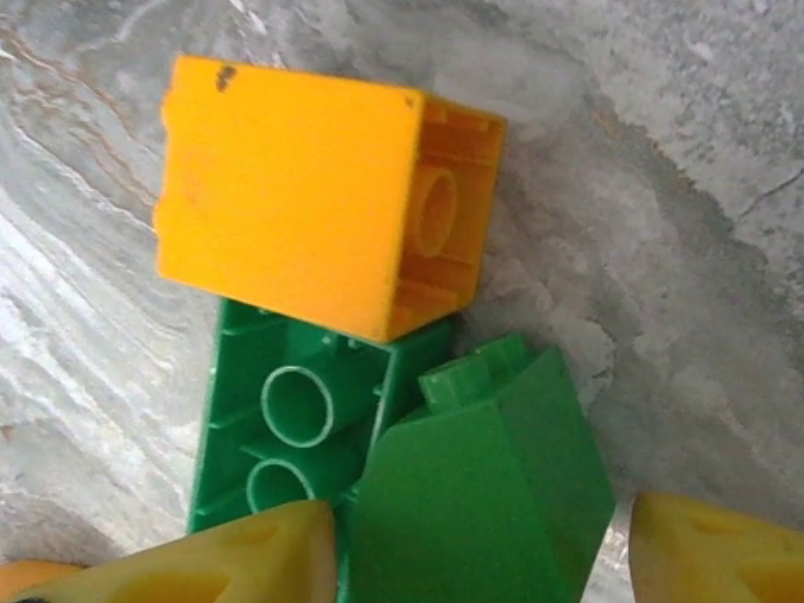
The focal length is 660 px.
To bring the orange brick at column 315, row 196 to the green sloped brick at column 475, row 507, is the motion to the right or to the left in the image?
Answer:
right
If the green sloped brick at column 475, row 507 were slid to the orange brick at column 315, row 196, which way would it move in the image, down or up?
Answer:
up
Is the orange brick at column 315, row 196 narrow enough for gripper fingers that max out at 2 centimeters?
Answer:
no
